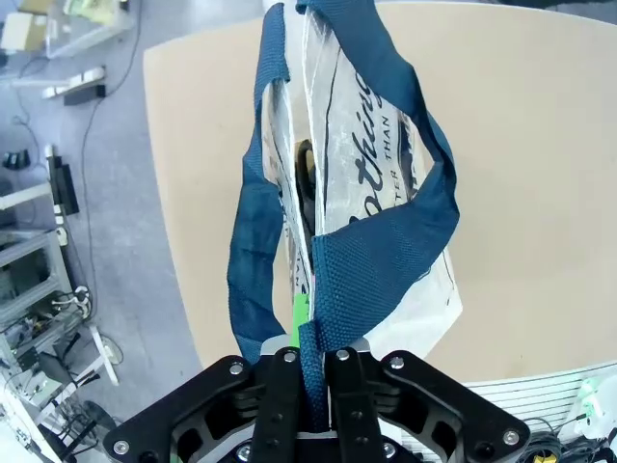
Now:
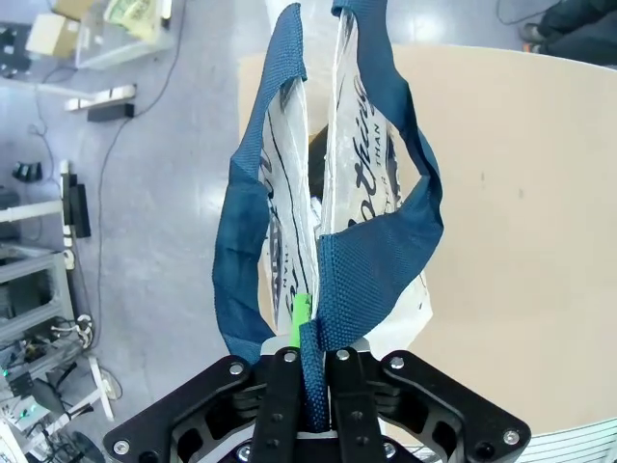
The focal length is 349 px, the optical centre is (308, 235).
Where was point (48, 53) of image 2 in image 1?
[21, 48]
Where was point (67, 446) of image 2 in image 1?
[81, 416]
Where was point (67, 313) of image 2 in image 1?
[64, 287]
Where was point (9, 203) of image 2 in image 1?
[3, 191]
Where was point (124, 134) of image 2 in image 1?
[99, 113]
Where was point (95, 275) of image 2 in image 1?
[87, 247]
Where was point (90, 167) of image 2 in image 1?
[71, 148]
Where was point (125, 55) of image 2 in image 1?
[92, 40]
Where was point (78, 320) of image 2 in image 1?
[76, 292]
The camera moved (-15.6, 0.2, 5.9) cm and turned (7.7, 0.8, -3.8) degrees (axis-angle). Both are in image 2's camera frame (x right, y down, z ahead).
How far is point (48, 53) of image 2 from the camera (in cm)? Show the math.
Match in image 1: (21, 48)
Lens distortion: too large to triangulate
Depth by eye ≈ 123.2 cm
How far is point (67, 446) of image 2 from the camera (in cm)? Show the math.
Match in image 1: (81, 416)
Lens distortion: too large to triangulate
Depth by eye ≈ 220.4 cm
